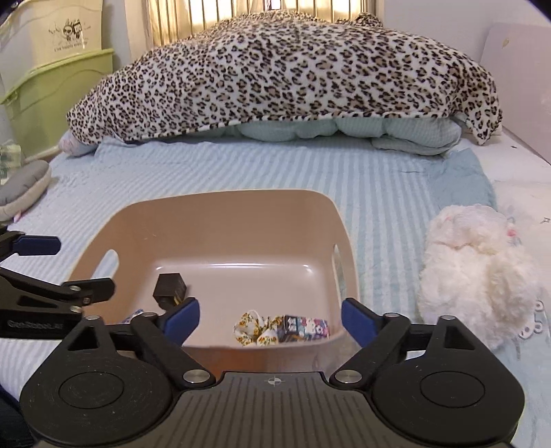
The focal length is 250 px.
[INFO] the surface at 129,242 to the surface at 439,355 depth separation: 25.9 centimetres
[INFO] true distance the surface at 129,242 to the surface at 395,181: 52.2 centimetres
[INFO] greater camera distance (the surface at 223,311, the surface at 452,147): The surface at 452,147
